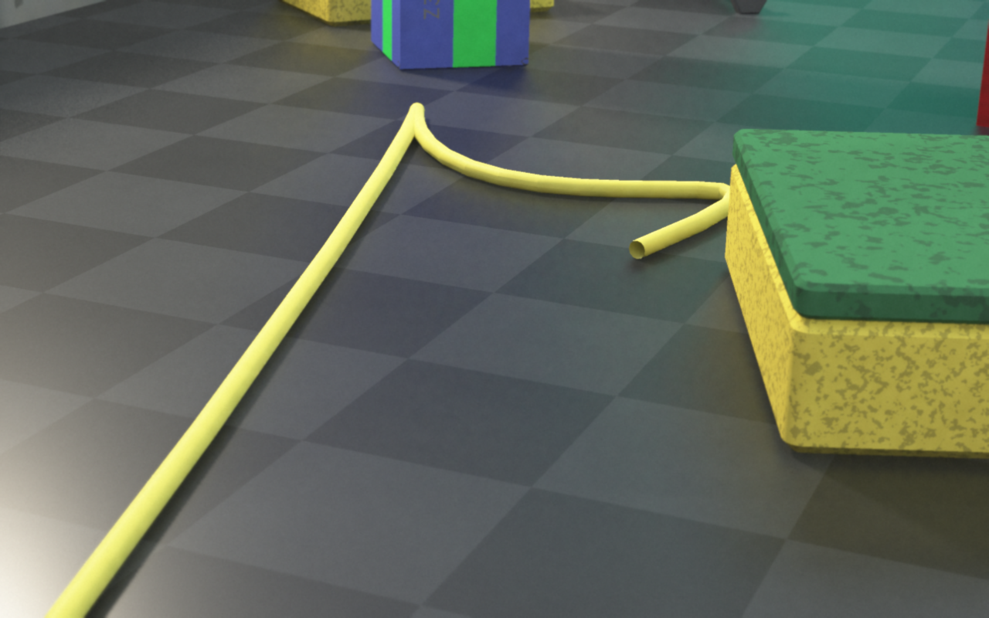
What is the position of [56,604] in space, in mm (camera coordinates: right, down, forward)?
(-56, 38, 224)

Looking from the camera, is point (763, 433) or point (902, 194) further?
point (902, 194)

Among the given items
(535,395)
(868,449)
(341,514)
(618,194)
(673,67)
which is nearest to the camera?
(341,514)

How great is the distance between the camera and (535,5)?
636 mm

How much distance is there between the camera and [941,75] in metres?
0.553

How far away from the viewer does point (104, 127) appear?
1.533 ft

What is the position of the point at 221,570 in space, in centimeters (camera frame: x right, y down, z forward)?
(-3.7, 3.6, 24.1)

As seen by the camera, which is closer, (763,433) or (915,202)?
(763,433)

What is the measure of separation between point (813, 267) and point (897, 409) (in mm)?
26

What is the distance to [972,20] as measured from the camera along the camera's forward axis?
644mm

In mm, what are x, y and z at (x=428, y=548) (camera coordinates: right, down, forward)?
(-9, 34, 248)

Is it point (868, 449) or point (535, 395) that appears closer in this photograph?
point (868, 449)

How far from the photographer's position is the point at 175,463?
0.264 metres

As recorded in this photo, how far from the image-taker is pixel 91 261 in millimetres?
363

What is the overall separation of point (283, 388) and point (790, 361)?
87mm

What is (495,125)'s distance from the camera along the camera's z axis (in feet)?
1.573

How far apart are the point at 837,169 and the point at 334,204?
0.125 meters

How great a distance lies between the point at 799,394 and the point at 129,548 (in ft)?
0.348

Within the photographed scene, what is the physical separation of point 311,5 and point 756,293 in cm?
33.2

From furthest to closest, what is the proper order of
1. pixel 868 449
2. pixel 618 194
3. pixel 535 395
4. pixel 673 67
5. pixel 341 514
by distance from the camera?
pixel 673 67 → pixel 618 194 → pixel 535 395 → pixel 868 449 → pixel 341 514

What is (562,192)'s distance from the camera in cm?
41.6

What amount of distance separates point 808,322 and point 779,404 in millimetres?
18

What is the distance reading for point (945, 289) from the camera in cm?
27.1
